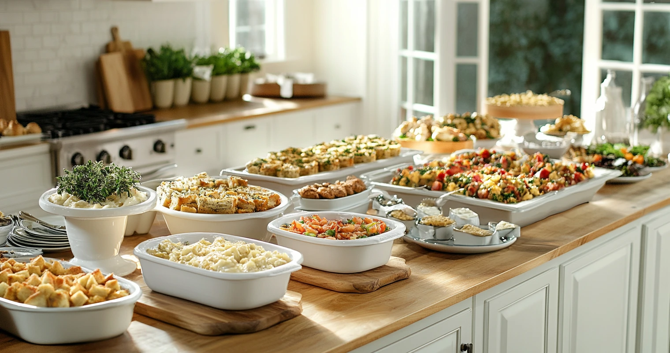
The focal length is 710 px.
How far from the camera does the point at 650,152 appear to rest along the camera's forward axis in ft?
11.2

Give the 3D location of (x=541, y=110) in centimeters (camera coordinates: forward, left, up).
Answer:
(359, -105, 34)

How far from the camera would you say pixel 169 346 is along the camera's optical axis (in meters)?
1.44

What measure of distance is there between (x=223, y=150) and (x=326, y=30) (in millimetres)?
1908

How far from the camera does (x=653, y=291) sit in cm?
276

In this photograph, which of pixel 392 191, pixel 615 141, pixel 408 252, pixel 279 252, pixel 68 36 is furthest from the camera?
pixel 68 36

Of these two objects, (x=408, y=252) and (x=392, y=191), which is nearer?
(x=408, y=252)

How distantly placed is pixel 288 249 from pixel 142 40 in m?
3.82

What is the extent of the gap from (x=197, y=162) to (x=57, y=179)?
2.82 metres

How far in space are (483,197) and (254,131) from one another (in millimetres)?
2801

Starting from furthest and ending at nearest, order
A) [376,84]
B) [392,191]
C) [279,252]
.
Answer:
[376,84] → [392,191] → [279,252]

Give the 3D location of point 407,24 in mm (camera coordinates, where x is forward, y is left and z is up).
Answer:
(5539, -567, 1191)

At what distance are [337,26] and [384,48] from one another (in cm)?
53

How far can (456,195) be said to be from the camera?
2.36 meters

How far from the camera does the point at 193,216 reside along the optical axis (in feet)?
6.34

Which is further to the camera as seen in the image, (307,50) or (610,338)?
(307,50)

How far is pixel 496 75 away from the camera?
397 inches

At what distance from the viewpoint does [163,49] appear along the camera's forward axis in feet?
16.4

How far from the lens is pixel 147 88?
4957 millimetres

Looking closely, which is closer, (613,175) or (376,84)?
(613,175)

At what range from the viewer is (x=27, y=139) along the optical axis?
3713mm

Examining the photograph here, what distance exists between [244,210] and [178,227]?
0.66 ft

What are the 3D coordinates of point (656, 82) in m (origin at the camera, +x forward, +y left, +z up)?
(3.45, -1.56, 0.46)
